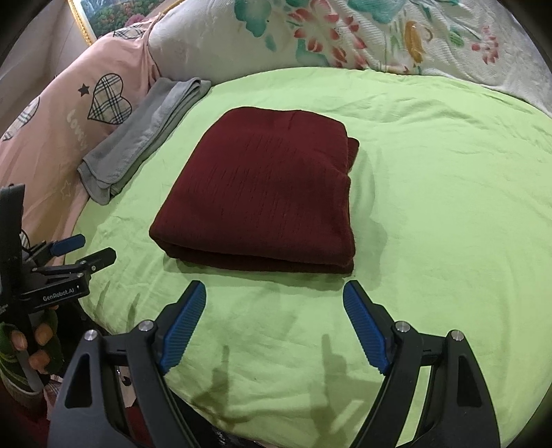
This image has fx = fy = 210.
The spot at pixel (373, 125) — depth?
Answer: Approx. 0.279 m
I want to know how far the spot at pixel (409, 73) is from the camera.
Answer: Approx. 0.315 m
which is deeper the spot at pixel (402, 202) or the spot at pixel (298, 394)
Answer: The spot at pixel (402, 202)
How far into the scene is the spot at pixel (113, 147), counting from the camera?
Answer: Approx. 0.470 m
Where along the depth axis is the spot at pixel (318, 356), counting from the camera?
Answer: Approx. 0.152 m
